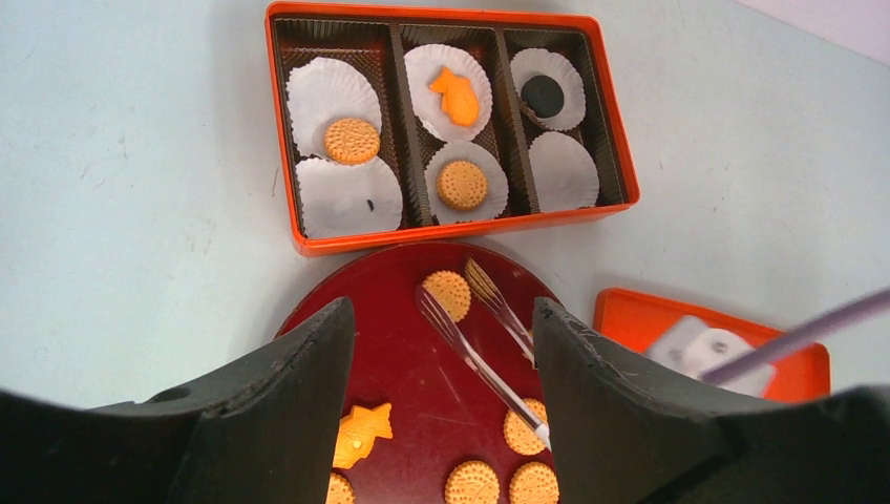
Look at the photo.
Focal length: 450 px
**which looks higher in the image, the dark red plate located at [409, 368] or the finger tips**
In the image, the finger tips appear higher than the dark red plate located at [409, 368].

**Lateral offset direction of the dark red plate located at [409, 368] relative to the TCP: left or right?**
My answer: left.

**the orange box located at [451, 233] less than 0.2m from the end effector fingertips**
No.

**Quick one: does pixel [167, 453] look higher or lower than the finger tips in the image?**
In the image, pixel [167, 453] appears lower than the finger tips.

